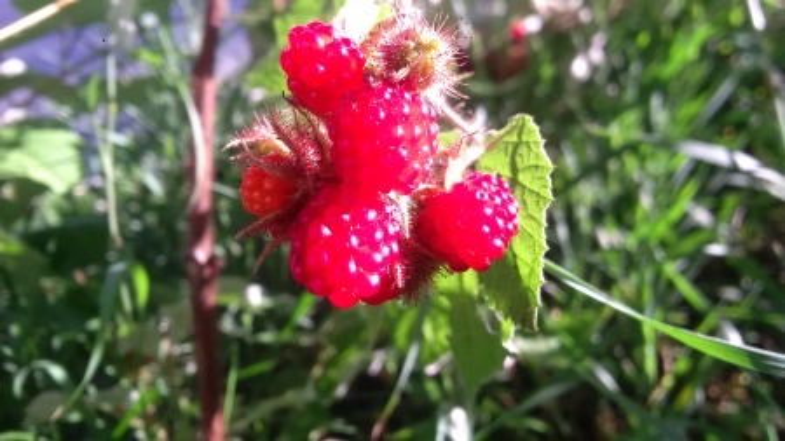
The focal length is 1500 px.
[INFO] the red raspberry at (348, 246) width (real) (metres): 0.014
[INFO] depth reading for the red raspberry at (348, 246) (metres): 0.173
[INFO] camera depth of the spiky calyx at (412, 54) (metres): 0.181
